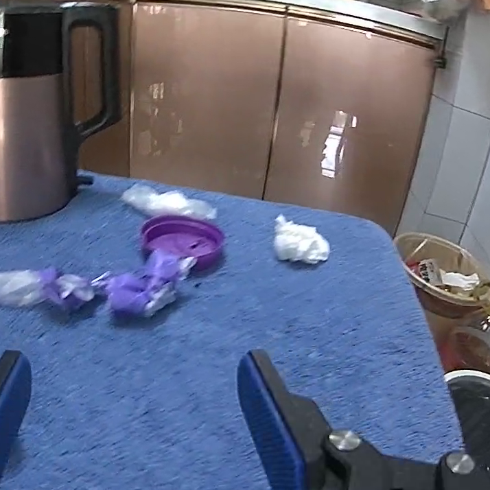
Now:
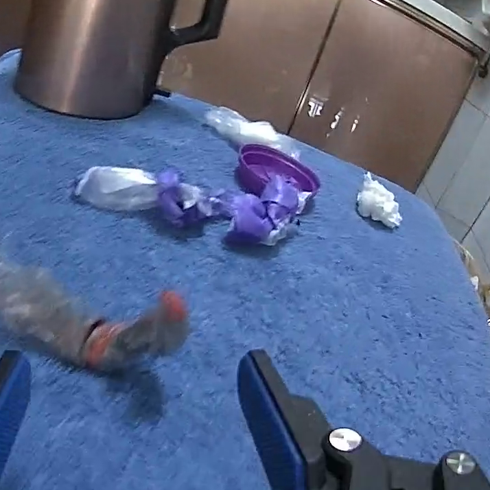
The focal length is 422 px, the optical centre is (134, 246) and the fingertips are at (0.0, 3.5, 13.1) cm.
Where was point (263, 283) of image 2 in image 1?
[141, 352]
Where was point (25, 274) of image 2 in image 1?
out of view
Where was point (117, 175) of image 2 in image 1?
[10, 278]
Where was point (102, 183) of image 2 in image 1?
[1, 287]
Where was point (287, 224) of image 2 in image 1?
[166, 293]
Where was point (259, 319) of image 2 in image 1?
[128, 385]
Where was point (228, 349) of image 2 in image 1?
[87, 416]
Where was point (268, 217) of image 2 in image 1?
[144, 291]
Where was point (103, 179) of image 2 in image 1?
[1, 283]
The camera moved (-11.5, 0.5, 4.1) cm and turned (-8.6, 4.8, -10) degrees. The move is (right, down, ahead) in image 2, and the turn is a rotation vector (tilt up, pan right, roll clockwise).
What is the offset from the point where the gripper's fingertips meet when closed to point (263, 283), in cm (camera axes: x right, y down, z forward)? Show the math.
In image 1: (141, 352)
Lens distortion: small
Without the rotation = (141, 352) rotated by (8.6, -4.8, 10) degrees = (93, 284)
Shift in x = 93 - 263 = -170 px
Pixels from centre = 93 - 134 = -41 px
Depth = (focal length × move right - pixels from centre × move ahead) / shift = (422 × (-11.5) - (-41) × 4.1) / (-170) = (-4853 - (-168.1)) / (-170) = -4684.9 / (-170) = 27.6 cm
Right of the camera ≈ 8.7 cm
Down from the camera ≈ 2.6 cm
From the fingertips = (right, down, depth) - fingertips = (8.7, 2.6, 27.6) - (0.0, 3.5, 13.1) = (8.7, -0.9, 14.5) cm
Would closing now pinch that exact spot? no
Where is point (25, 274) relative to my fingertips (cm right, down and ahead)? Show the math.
In image 1: out of view, so can't triangulate
Depth ≈ 20.0 cm
Right of the camera ≈ -5.3 cm
Down from the camera ≈ 1.4 cm
From the fingertips = (right, down, depth) - fingertips = (-5.3, 1.4, 20.0) - (0.0, 3.5, 13.1) = (-5.3, -2.1, 6.9) cm
Would closing now pinch that exact spot? no
